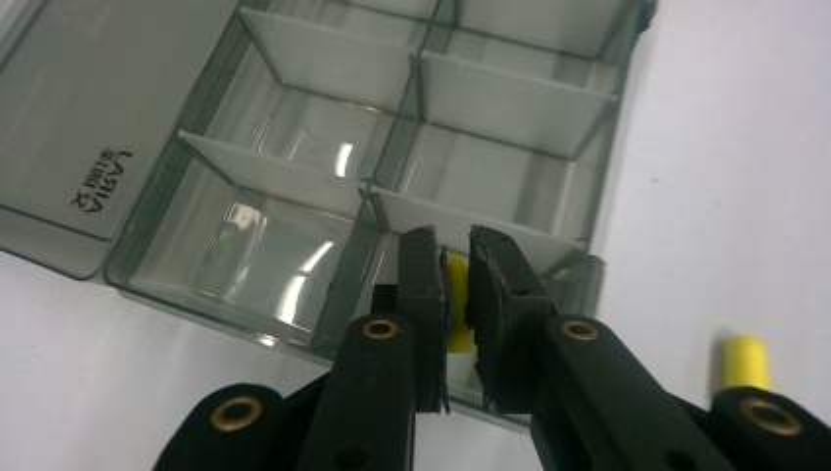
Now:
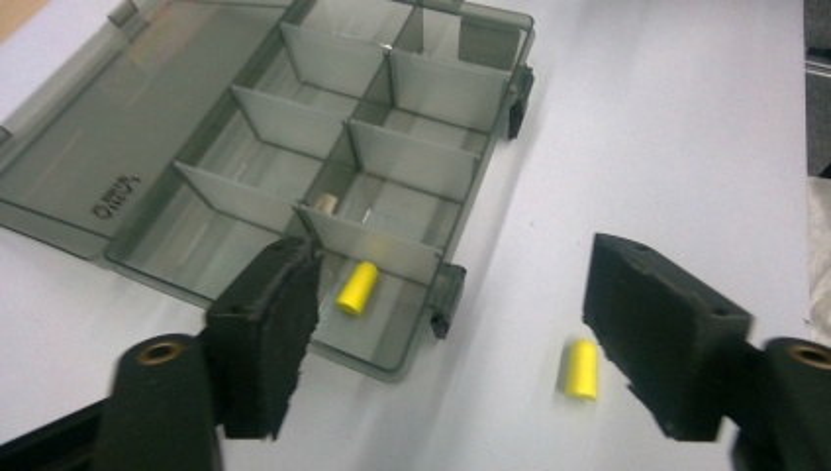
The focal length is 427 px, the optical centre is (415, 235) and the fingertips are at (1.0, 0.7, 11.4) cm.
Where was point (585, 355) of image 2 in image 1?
[746, 352]
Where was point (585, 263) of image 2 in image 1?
[731, 231]
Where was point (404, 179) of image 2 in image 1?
[485, 129]
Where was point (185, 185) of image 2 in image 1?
[194, 159]
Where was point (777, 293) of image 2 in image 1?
out of view
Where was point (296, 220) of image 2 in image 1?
[366, 205]
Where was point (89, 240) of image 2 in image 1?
[75, 243]
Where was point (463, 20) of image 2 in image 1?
out of view
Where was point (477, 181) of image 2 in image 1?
[609, 134]
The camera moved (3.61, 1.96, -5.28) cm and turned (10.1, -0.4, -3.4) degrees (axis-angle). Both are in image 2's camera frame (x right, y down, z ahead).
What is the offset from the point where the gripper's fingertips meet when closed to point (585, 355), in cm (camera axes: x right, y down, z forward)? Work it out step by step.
Match in image 1: (746, 352)
Lens distortion: small
Without the rotation = (746, 352) rotated by (-10.1, 0.4, 3.4) degrees = (765, 461)
Disparity in x = 765 - 585 = 180 px
Pixels from centre = 765 - 415 = 350 px
Depth = (focal length · move right - pixels from centre · move ahead) / disparity = (427 · 3.61 - 350 · (-5.28)) / 180 = (1541.47 - (-1848)) / 180 = 3389.47 / 180 = 18.8 cm
Right of the camera = (x - centre x) · depth / focal length = (585 - 415) · 18.8 / 427 = 7.5 cm
Down from the camera = (y - centre y) · depth / focal length = (355 - 235) · 18.8 / 427 = 5.3 cm
Offset = (right, down, depth) - fingertips = (7.5, 5.3, 18.8) - (1.0, 0.7, 11.4) = (6.5, 4.6, 7.4) cm
Between the fingers? no
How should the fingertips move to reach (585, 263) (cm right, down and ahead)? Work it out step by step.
Match in image 1: (731, 231)
Lens distortion: small
Without the rotation = (731, 231) rotated by (-10.1, 0.4, 3.4) degrees = (739, 327)
Disparity in x = 739 - 585 = 154 px
Pixels from centre = 739 - 415 = 324 px
Depth = (focal length · move right - pixels from centre · move ahead) / disparity = (427 · 3.61 - 324 · (-5.28)) / 154 = (1541.47 - (-1710.72)) / 154 = 3252.19 / 154 = 21.1 cm
Right of the camera = (x - centre x) · depth / focal length = (585 - 415) · 21.1 / 427 = 8.4 cm
Down from the camera = (y - centre y) · depth / focal length = (263 - 235) · 21.1 / 427 = 1.4 cm
Offset = (right, down, depth) - fingertips = (8.4, 1.4, 21.1) - (1.0, 0.7, 11.4) = (7.4, 0.7, 9.7) cm
Between the fingers? no
